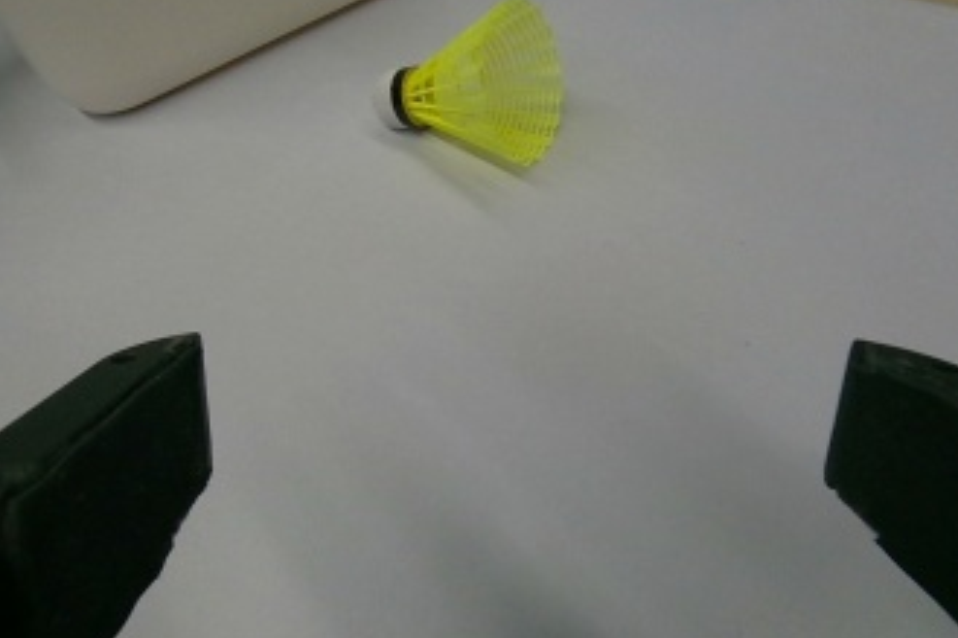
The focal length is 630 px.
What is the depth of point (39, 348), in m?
0.24
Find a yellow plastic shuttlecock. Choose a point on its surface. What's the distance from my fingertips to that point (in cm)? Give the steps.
Where the fingertips would meet: at (502, 354), depth ≈ 11.2 cm
Yellow plastic shuttlecock: at (481, 94), depth ≈ 26.1 cm
Ahead = object depth − fingertip depth = 26.1 − 11.2 = 14.9 cm
Right of the fingertips ≈ 0.3 cm
Down from the fingertips ≈ -9.6 cm
Straight-line distance = √(ahead² + right² + down²) = √(14.9² + 0.3² + (-9.6)²) = 17.7 cm
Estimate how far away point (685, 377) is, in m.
0.19
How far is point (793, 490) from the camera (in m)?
0.16
